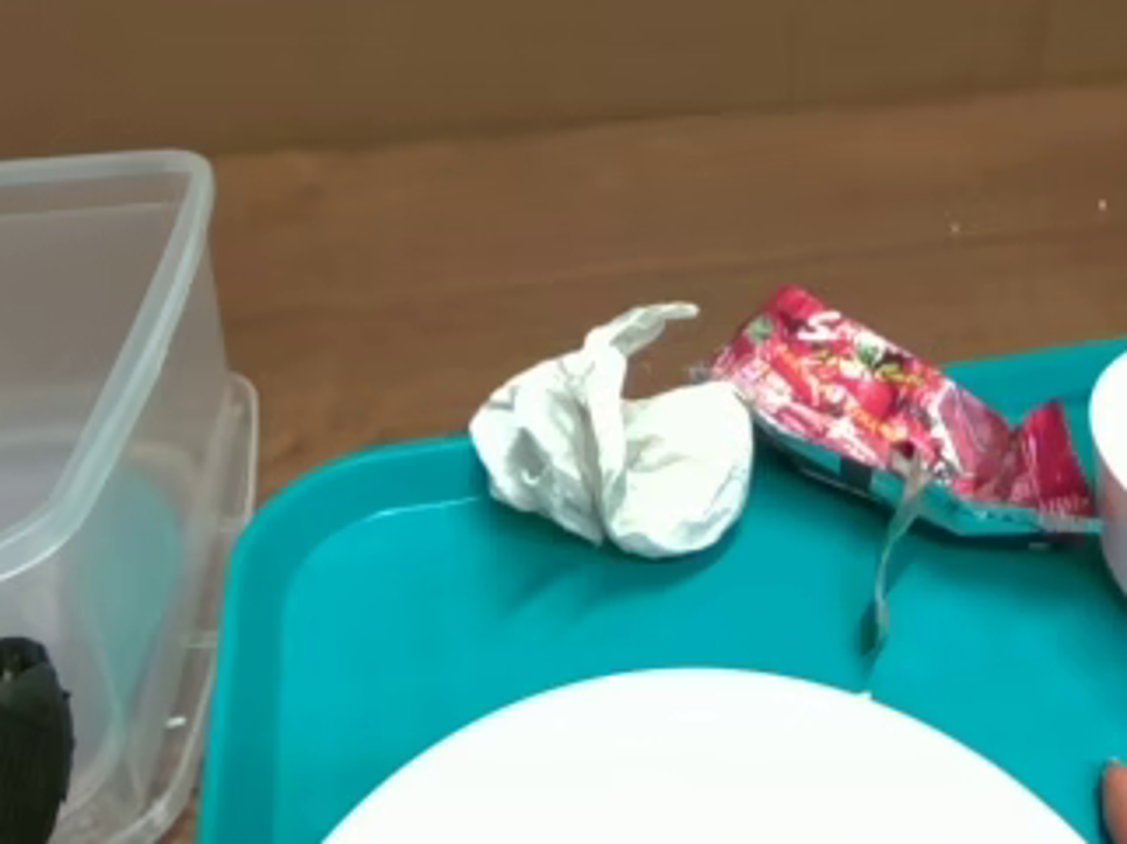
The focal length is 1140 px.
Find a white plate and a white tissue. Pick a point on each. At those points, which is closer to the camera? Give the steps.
White plate: pixel (691, 800), depth ≈ 26.2 cm
White tissue: pixel (628, 471), depth ≈ 32.4 cm
Depths: 26.2 < 32.4
Answer: white plate
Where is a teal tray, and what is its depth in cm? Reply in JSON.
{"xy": [425, 607], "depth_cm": 32.6}
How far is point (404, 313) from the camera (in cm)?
46.7
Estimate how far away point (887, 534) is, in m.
0.343
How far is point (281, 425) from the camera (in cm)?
40.7
